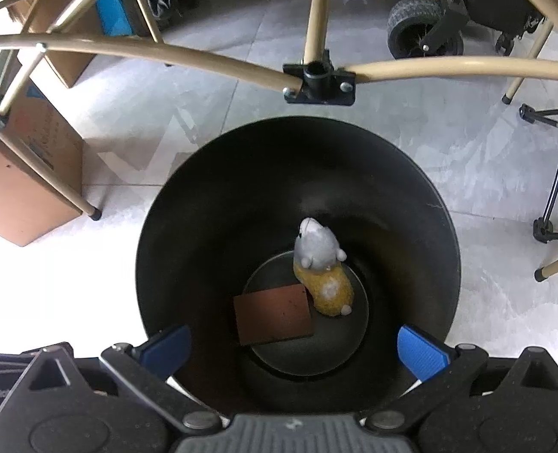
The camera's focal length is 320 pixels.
Compared with the wheeled cart at (423, 27), is the black round bin at (216, 182) closer to the camera? Return a boolean.
True
I need to know if the surface at (550, 237) is closer than 0.18 metres to the camera. Return a boolean.
False
Please report the distance between the lens and the surface at (410, 162). Reply in plain English.
It's 0.211 metres away.
From the camera, how far is the surface at (42, 272)? Reply in plain English.
Looks like 0.520 metres.
What's the depth of the surface at (57, 94) in this frame? Reply in plain English.
I'd say 0.745 metres.
Who's closer to the camera, the surface at (237, 8) or the surface at (537, 64)? Reply in plain English.
I'd say the surface at (537, 64).
How far back from the lens is the surface at (170, 137)? Reply in plain English.
0.602 metres, roughly.
How far is the black round bin at (216, 182) to the wheeled cart at (423, 27)? Reply in plain English.
It's about 0.582 metres.
